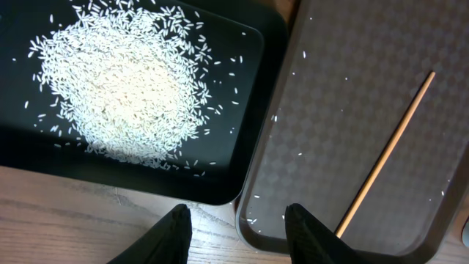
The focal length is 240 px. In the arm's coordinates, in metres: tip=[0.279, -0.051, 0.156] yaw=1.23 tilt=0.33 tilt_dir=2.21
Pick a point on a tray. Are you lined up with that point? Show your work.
Tray: at (30, 153)
Going straight down, the gripper lands at: (206, 136)
Gap right in the picture ≈ -0.164 m
Gap up in the picture ≈ -0.011 m
Picture right, in the arm's axes = (cos(yaw), sin(yaw)) = (cos(1.23), sin(1.23)) = (0.334, 0.942)
Picture up, in the arm's axes = (-sin(yaw), cos(yaw)) = (-0.942, 0.334)
Move = gap right · picture right + gap up · picture up = -0.164 · (0.334, 0.942) + (-0.011) · (-0.942, 0.334) = (-0.044, -0.158) m
New position = tip + move = (0.279, -0.051) + (-0.044, -0.158) = (0.235, -0.209) m
Length of the move = √((-0.044)² + (-0.158)²) = 0.164 m
Lined up (within 0.02 m)? 0.164 ≥ 0.02, so no
